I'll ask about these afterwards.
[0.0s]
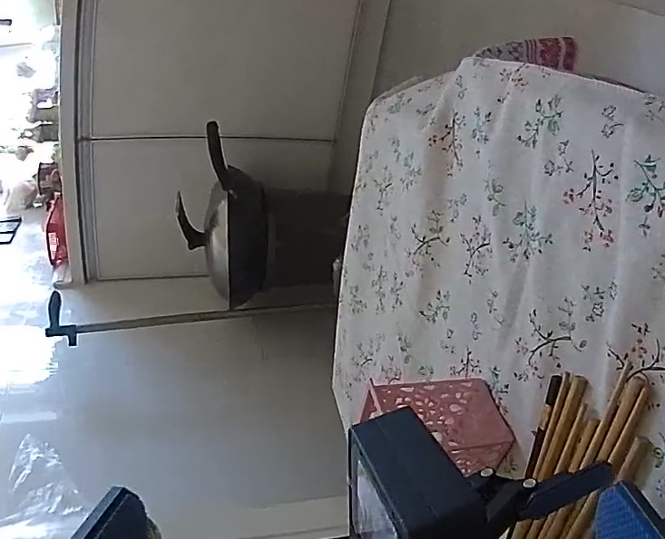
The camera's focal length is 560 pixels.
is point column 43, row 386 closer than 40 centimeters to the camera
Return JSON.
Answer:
{"result": false}
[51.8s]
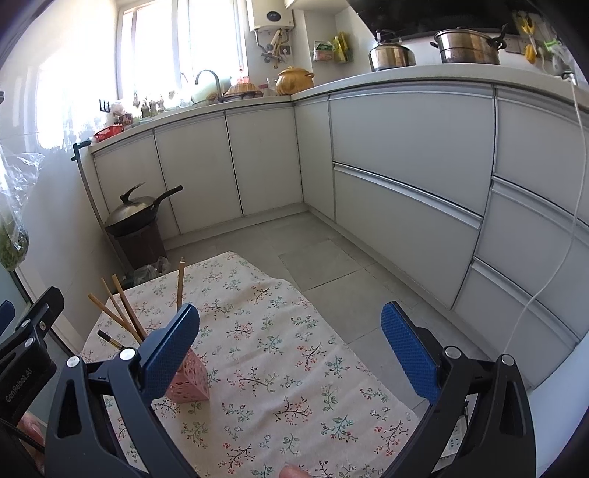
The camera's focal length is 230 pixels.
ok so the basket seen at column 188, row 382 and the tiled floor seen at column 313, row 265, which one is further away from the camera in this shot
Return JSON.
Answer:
{"result": "tiled floor"}
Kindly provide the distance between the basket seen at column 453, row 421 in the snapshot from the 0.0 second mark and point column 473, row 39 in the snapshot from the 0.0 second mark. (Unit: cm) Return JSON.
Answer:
{"result_cm": 77.1}
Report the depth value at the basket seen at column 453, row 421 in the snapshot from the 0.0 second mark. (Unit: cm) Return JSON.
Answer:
{"result_cm": 40.1}
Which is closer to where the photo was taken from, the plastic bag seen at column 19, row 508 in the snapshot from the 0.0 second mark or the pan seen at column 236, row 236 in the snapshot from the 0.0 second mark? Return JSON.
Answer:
{"result": "plastic bag"}
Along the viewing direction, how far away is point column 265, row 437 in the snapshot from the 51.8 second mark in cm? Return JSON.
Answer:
{"result_cm": 23.3}
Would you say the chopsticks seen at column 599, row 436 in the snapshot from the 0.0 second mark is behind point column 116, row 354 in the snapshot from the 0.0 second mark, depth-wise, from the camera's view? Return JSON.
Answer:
{"result": false}
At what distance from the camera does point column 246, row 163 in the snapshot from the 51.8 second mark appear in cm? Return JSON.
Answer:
{"result_cm": 121.3}
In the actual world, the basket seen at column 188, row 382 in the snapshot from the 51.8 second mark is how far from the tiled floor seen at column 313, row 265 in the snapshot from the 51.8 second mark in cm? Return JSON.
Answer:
{"result_cm": 80.8}
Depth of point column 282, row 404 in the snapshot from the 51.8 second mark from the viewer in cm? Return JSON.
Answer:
{"result_cm": 28.1}
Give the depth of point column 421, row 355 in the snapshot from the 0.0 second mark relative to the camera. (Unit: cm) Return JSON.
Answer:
{"result_cm": 55.1}
